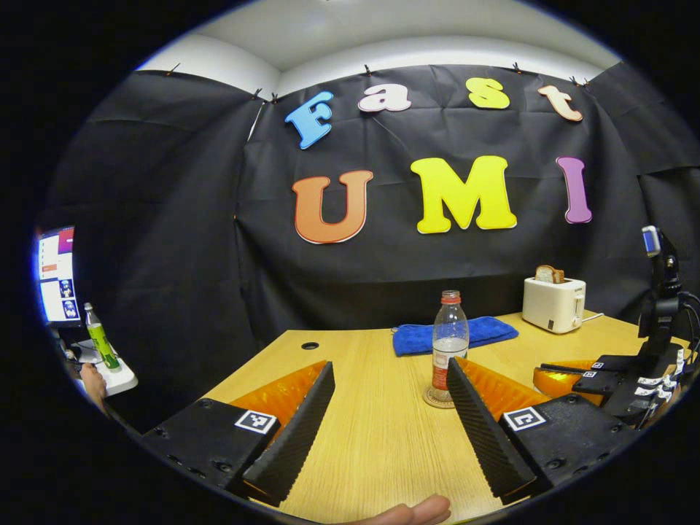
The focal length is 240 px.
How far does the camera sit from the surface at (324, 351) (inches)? 22.9 in
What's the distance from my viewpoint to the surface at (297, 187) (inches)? 32.5 in
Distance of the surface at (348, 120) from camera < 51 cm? no
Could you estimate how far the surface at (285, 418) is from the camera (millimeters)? 80 mm
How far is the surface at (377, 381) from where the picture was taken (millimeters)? 405 mm
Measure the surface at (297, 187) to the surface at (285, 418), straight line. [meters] 0.862 m
